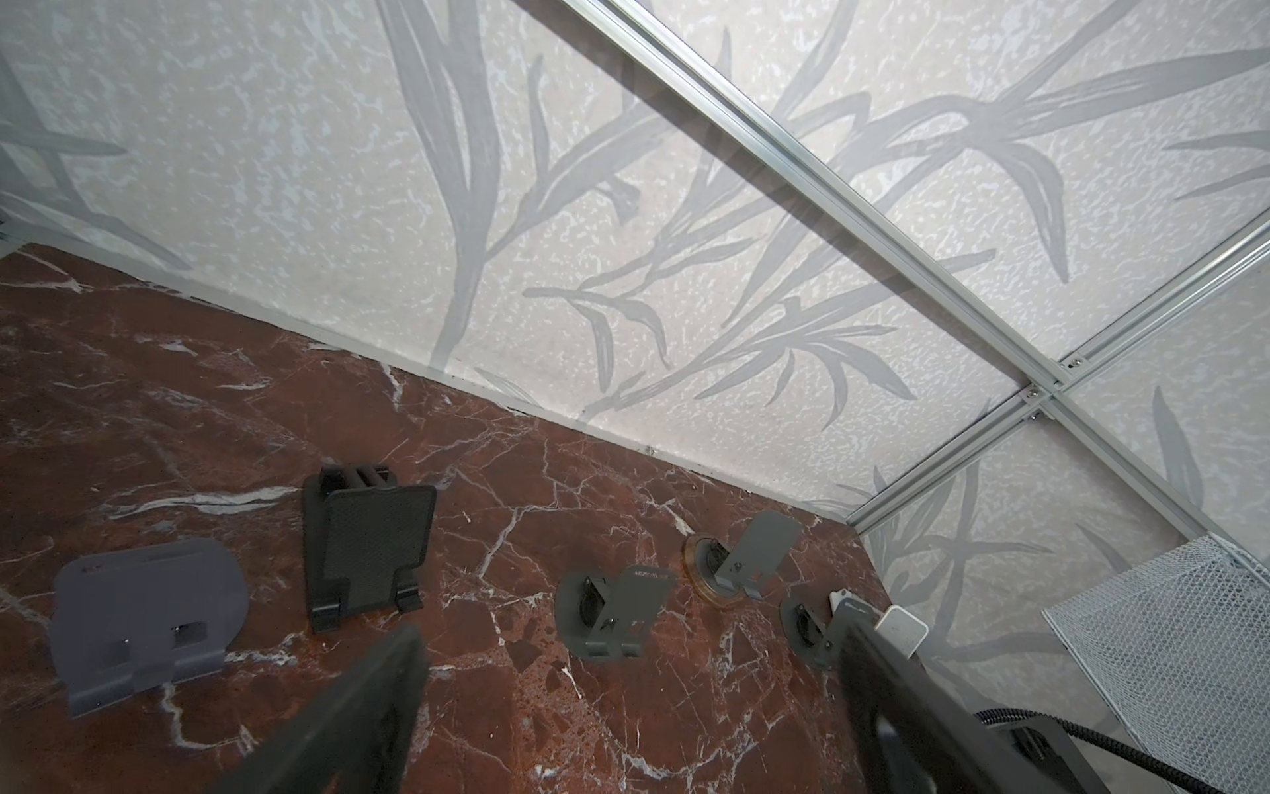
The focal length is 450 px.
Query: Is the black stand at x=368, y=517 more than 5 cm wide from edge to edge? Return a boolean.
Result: True
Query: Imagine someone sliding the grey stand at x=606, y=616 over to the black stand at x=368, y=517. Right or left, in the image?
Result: left
